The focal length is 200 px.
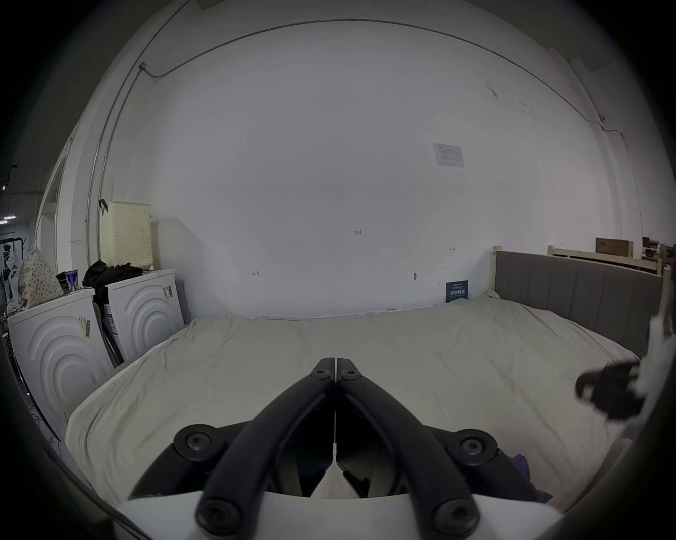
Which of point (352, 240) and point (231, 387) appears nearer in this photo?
point (231, 387)

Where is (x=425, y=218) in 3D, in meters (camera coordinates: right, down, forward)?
(0.531, -0.321, 1.132)

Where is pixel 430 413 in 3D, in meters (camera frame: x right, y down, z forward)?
(0.216, 0.338, 0.363)

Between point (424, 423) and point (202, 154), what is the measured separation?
1800mm

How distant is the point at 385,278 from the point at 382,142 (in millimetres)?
854

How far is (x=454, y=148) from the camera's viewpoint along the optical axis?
1.057m

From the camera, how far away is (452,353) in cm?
59.2

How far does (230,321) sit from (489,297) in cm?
161.9

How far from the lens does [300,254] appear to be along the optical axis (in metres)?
1.164

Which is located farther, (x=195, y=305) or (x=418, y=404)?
(x=195, y=305)

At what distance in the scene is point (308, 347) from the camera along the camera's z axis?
0.745 m

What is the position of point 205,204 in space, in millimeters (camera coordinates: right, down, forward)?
(-896, -448, 1115)

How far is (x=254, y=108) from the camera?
1.013 meters

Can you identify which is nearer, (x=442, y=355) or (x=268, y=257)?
(x=442, y=355)

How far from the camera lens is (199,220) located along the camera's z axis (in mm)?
1130

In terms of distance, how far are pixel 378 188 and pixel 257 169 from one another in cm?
75.3

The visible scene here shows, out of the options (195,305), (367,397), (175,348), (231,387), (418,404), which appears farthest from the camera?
(195,305)

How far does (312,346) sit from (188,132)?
1.778 m

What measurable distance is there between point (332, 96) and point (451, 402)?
166.1 centimetres

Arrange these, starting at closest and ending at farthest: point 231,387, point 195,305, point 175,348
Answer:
1. point 231,387
2. point 175,348
3. point 195,305

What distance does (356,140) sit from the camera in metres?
1.063

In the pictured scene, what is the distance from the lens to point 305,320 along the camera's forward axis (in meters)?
1.057

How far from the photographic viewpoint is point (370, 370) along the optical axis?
0.569m
